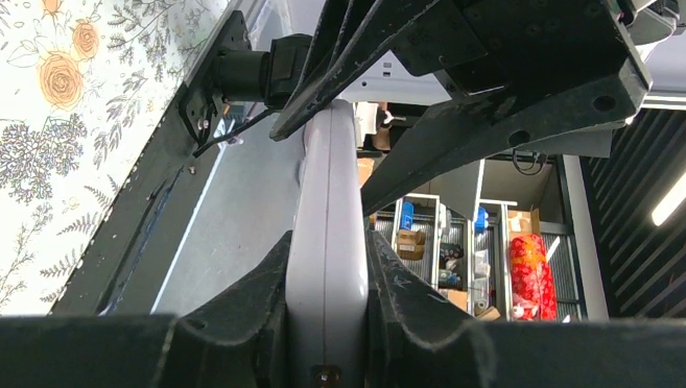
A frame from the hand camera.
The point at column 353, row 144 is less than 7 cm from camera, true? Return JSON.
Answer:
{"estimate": false}
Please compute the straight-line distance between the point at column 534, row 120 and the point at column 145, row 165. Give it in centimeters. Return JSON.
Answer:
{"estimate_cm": 36.9}
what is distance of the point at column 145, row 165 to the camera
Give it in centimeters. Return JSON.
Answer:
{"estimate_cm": 43.0}
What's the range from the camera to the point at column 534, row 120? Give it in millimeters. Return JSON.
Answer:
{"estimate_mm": 171}
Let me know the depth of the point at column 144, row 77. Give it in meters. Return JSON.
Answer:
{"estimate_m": 0.419}
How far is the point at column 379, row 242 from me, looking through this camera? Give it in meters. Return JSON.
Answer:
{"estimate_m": 0.124}
